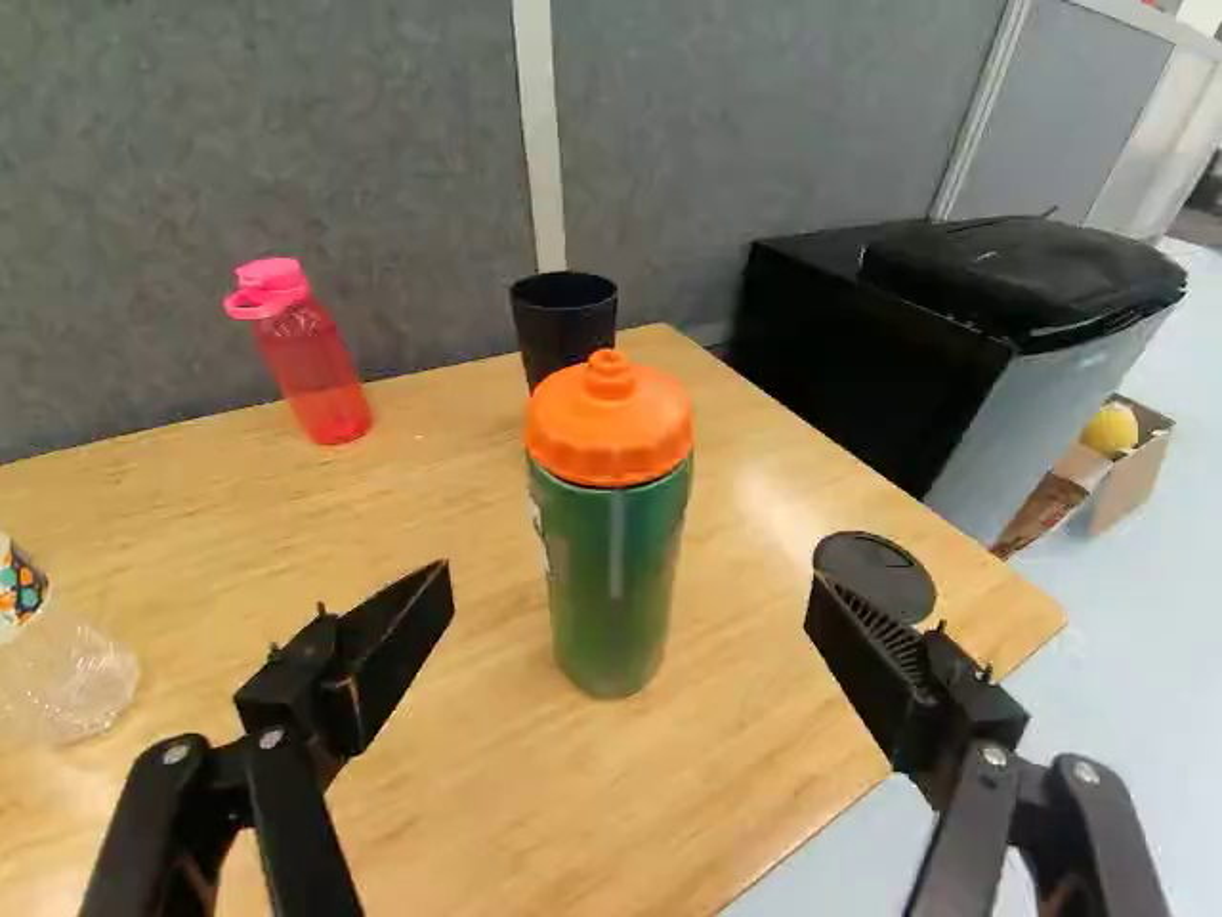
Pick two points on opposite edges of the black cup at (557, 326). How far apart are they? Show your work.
Real span ≈ 8.1 cm
Edges: (515, 334), (615, 316)
Span in pixels = √((615 - 515)² + (334 - 316)²) = 102 px
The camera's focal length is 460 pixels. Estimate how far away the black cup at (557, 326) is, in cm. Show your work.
Depth = focal length · real span / span in pixels = 460 · 8.1 / 102 = 36.5 cm
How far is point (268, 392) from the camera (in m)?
0.55
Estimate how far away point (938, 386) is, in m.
0.54
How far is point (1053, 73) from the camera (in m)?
0.84
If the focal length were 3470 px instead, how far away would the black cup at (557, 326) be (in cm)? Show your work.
Depth = focal length · real span / span in pixels = 3470 · 8.1 / 102 = 275.6 cm
